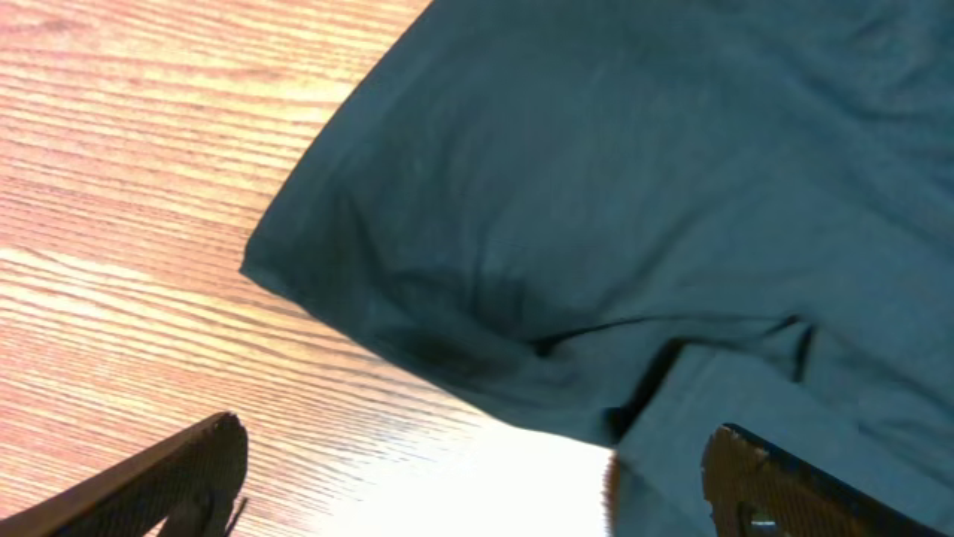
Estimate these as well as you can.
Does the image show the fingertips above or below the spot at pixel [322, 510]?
Above.
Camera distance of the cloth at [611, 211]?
Approx. 24.6 cm.
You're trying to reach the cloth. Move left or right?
Right.
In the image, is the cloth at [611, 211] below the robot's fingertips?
No.
